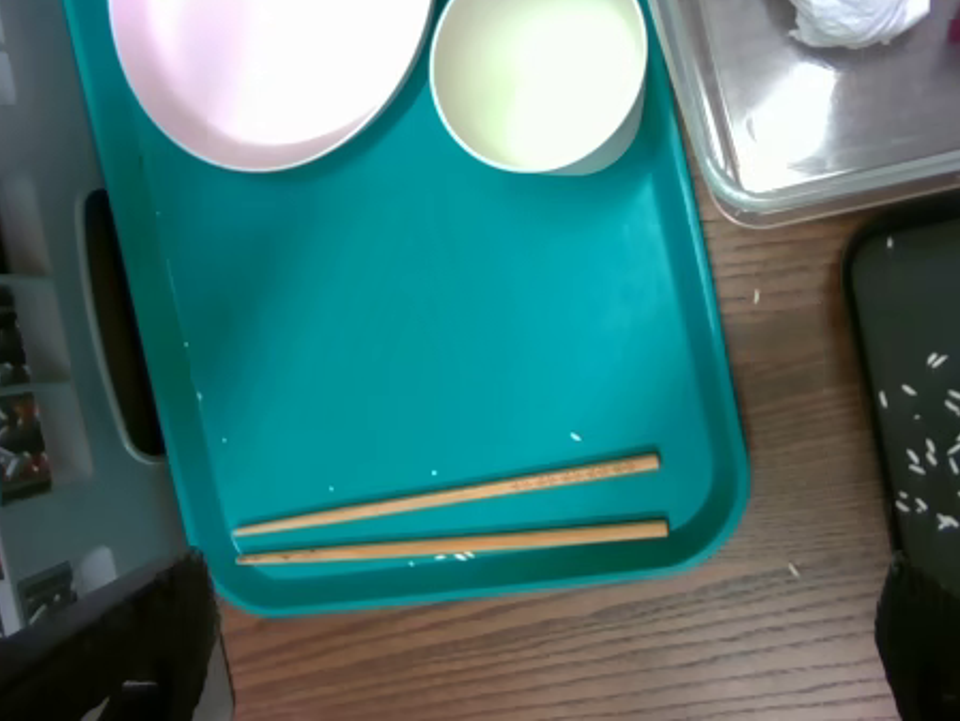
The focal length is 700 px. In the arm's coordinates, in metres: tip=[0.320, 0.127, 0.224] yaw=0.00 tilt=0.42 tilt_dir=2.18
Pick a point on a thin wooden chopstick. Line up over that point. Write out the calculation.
Thin wooden chopstick: at (604, 471)
Going straight down, the gripper lands at: (670, 367)
Gap right in the image ≈ -0.029 m
Gap up in the image ≈ -0.051 m
Image right, in the arm's axes = (cos(yaw), sin(yaw)) = (cos(0.00), sin(0.00)) = (1.000, 0.000)
Image up, in the arm's axes = (-sin(yaw), cos(yaw)) = (0.000, 1.000)
Move = gap right × image right + gap up × image up = -0.029 × (1.000, 0.000) + (-0.051) × (0.000, 1.000) = (-0.029, -0.051) m
Goal = tip + move = (0.320, 0.127) + (-0.029, -0.051) = (0.291, 0.076) m
Distance to move = √((-0.029)² + (-0.051)²) = 0.059 m
Lined up before moving (within 0.02 m)? 0.059 ≥ 0.02, so no
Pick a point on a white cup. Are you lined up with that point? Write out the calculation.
White cup: at (542, 43)
Going straight down, the gripper lands at: (670, 367)
Gap right in the image ≈ -0.041 m
Gap up in the image ≈ 0.122 m
Image right, in the arm's axes = (cos(yaw), sin(yaw)) = (cos(0.00), sin(0.00)) = (1.000, 0.000)
Image up, in the arm's axes = (-sin(yaw), cos(yaw)) = (0.000, 1.000)
Move = gap right × image right + gap up × image up = -0.041 × (1.000, 0.000) + 0.122 × (0.000, 1.000) = (-0.041, 0.122) m
Goal = tip + move = (0.320, 0.127) + (-0.041, 0.122) = (0.279, 0.249) m
Distance to move = √((-0.041)² + 0.122²) = 0.129 m
Lined up (within 0.02 m)? 0.129 ≥ 0.02, so no
